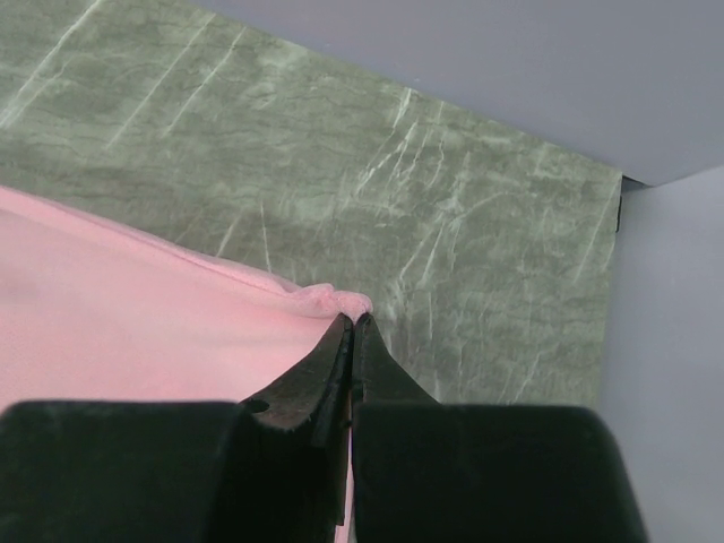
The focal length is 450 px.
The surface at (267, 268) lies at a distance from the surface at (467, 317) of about 11.8 cm.
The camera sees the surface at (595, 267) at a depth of 29.4 cm.
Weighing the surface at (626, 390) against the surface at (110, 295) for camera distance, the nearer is the surface at (110, 295).
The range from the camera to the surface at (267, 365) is 21.2 cm.
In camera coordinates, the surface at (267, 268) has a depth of 22.9 cm.
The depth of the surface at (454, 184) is 26.8 cm.
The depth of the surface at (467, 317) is 26.1 cm.
